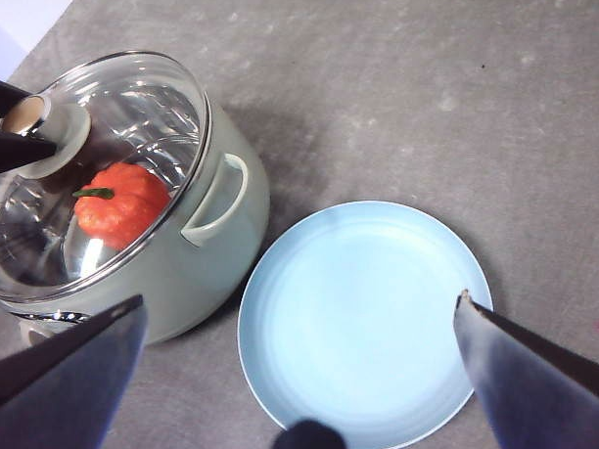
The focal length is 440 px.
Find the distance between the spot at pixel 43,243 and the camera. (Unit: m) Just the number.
0.415
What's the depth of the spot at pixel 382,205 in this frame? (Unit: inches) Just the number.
15.0
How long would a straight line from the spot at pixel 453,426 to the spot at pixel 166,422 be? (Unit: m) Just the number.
0.233
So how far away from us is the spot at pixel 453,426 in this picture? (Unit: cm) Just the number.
30.6
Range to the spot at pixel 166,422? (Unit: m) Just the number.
0.380
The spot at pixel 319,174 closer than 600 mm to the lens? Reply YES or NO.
YES
